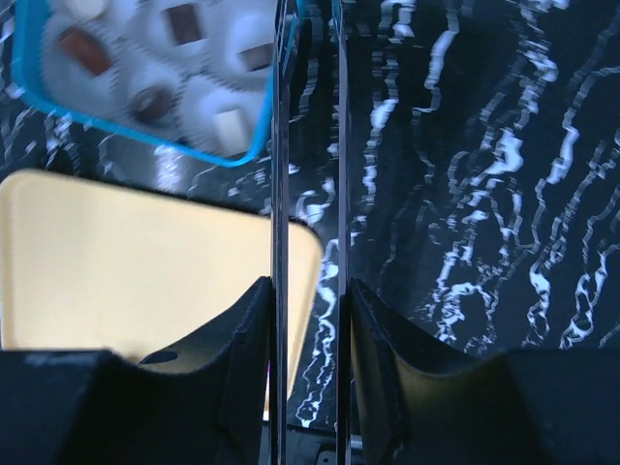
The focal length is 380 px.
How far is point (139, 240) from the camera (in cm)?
37.0
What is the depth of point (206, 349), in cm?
8.0
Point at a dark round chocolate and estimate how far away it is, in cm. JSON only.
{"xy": [151, 104], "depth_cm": 32.1}
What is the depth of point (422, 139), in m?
0.347
